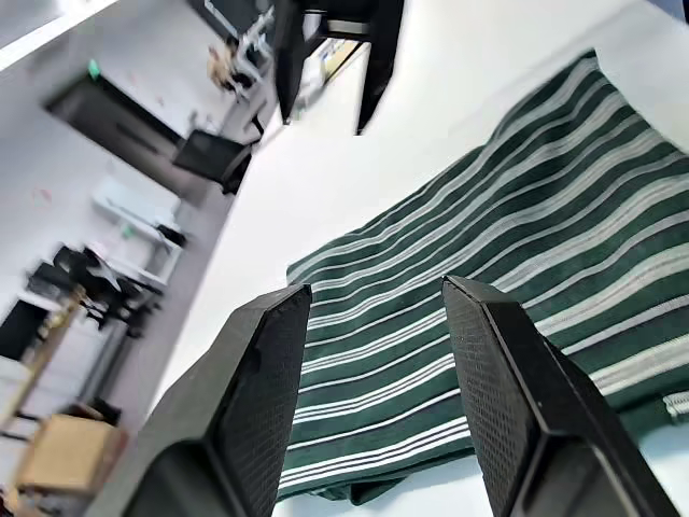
(1) With pixel (630, 389) as zero, what's the depth of the striped cloth located at (549, 232)? A rough figure will do.
Solution: 71 millimeters.
(2) What distance separates pixel (461, 291) from the camera? A rough figure will do.
Solution: 83 millimeters.
(3) What's the camera's distance to pixel (353, 306)? A rough figure will do.
Solution: 305 millimeters.
(4) Figure out whether pixel (562, 195) or pixel (624, 288) is nearer the camera.
Solution: Pixel (624, 288).
(5) Which of pixel (451, 262) or pixel (657, 442) is the shorter distance from the camera?
Solution: Pixel (657, 442).
(6) Pixel (657, 442) and the striped cloth located at (549, 232): distance? A rough figure will do.
Solution: 130 millimeters.
